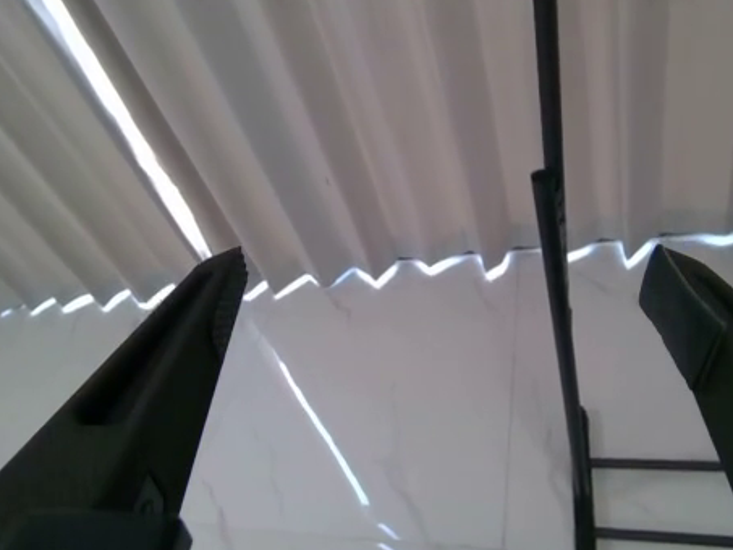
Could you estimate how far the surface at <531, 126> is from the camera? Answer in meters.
1.235 m.

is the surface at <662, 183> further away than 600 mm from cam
Yep.

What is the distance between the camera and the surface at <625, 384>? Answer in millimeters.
1125 mm.

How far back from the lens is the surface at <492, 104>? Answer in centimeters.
123.4 cm.

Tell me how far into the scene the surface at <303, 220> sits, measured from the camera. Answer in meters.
1.512 m.

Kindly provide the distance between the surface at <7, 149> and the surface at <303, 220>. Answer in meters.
0.853 m.

